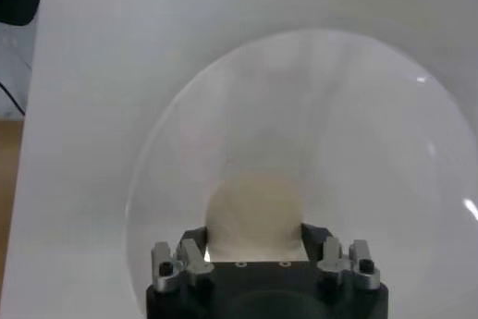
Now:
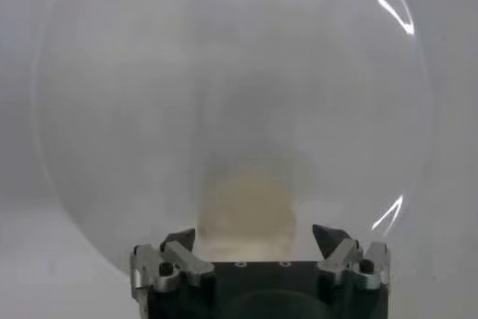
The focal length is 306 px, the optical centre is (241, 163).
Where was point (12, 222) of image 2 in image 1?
[84, 294]
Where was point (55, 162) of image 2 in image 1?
[135, 254]
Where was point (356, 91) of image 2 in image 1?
[412, 214]
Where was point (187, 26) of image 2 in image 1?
[267, 141]
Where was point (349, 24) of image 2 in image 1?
[415, 153]
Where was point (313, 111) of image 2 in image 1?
[369, 228]
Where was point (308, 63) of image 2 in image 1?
[370, 183]
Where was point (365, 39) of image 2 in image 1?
[428, 168]
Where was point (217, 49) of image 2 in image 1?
[290, 163]
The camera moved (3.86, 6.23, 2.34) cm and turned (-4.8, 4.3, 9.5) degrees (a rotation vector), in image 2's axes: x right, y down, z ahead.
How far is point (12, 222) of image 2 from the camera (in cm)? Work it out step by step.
Same point in image 1: (84, 294)
Lens distortion: small
Without the rotation = (84, 294) rotated by (4.8, -4.3, -9.5) degrees = (82, 295)
Disparity in y = 295 - 222 = 73 px
Pixels from centre = 295 - 163 = 132 px
Depth = (focal length * move down - pixels from centre * move ahead) / disparity = (306 * 6.23 - 132 * 2.34) / 73 = (1906.38 - 308.88) / 73 = 1597.5 / 73 = 21.9 cm
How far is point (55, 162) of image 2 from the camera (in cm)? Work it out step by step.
Same point in image 1: (135, 254)
Lens distortion: small
Without the rotation = (135, 254) rotated by (4.8, -4.3, -9.5) degrees = (126, 247)
Disparity in y = 247 - 162 = 85 px
Pixels from centre = 247 - 163 = 84 px
Depth = (focal length * move down - pixels from centre * move ahead) / disparity = (306 * 6.23 - 84 * 2.34) / 85 = (1906.38 - 196.56) / 85 = 1709.82 / 85 = 20.1 cm
